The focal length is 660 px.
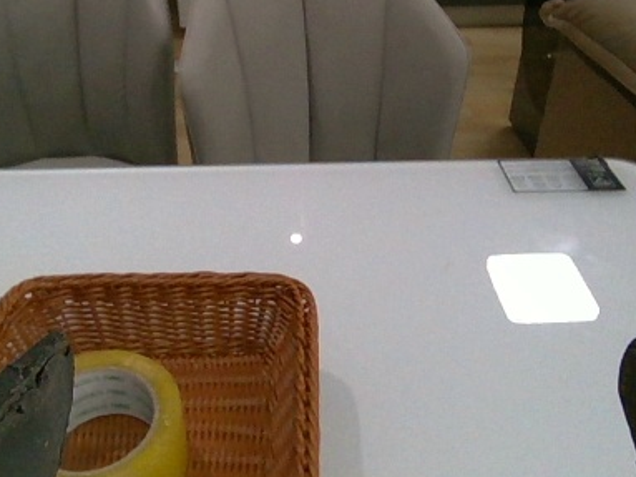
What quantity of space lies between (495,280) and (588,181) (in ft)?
0.78

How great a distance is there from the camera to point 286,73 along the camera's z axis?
1023 mm

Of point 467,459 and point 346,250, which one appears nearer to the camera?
point 467,459

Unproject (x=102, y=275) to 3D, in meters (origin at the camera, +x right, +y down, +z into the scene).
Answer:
(-0.172, 0.029, 0.523)

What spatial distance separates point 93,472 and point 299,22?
2.549 ft

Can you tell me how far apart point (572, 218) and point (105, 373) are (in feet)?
1.77

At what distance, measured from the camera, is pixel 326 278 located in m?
0.64

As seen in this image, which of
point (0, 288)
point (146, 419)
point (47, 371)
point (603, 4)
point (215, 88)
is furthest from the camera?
point (603, 4)

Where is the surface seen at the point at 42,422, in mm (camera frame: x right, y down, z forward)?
(-37, 25, 87)

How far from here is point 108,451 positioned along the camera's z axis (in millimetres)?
460

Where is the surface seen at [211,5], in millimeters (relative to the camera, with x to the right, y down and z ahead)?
(-156, -342, 951)

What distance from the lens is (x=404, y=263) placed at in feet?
2.22

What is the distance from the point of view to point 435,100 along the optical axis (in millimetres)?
1044

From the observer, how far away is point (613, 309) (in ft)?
2.09

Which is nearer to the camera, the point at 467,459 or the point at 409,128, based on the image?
the point at 467,459

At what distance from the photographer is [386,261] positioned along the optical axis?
676 mm

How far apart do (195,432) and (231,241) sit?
0.26m

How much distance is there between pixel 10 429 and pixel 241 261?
581 mm

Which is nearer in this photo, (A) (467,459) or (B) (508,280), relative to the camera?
(A) (467,459)

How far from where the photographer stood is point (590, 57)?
1.43 metres

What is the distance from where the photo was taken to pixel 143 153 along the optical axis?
1201 mm

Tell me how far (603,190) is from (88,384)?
62.4 centimetres

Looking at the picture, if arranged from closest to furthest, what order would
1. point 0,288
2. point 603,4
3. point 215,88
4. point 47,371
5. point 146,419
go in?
1. point 47,371
2. point 146,419
3. point 0,288
4. point 215,88
5. point 603,4
